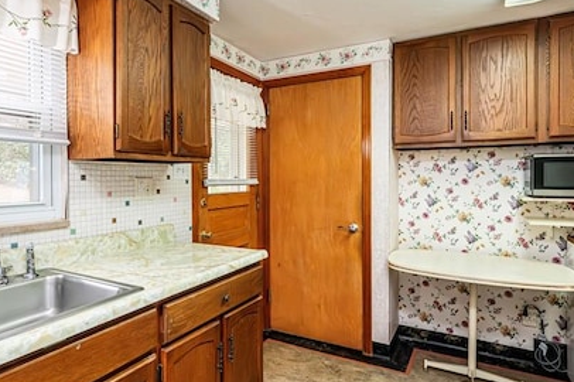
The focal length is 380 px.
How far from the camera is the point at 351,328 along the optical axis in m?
2.90

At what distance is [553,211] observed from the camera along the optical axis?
8.93 ft

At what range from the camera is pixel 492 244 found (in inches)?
113

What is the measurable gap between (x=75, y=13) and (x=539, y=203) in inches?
118

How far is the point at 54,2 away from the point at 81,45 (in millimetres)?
179

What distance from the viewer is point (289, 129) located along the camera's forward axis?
3119mm

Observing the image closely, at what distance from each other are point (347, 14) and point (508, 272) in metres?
1.80

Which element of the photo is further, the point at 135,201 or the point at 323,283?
the point at 323,283

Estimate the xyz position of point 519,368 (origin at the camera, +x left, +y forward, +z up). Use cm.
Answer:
(-159, 275, -123)

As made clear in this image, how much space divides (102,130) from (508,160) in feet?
8.71

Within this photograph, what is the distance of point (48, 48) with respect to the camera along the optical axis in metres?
1.50

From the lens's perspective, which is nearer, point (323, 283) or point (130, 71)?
point (130, 71)

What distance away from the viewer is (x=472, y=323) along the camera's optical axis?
2472 mm

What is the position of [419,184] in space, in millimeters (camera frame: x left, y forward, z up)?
(-1015, 3072, 47)

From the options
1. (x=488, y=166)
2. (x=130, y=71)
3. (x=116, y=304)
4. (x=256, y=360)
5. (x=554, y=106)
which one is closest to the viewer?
(x=116, y=304)

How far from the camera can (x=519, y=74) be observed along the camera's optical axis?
8.22 ft

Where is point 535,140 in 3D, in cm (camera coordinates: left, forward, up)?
(-150, 248, 30)

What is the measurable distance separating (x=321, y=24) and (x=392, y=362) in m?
2.36

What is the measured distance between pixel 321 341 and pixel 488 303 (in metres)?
1.25

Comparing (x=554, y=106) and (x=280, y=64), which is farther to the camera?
(x=280, y=64)

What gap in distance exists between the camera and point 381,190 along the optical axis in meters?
2.83

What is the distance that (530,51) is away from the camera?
2476 millimetres

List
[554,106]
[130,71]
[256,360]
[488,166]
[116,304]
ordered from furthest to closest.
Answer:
1. [488,166]
2. [554,106]
3. [256,360]
4. [130,71]
5. [116,304]
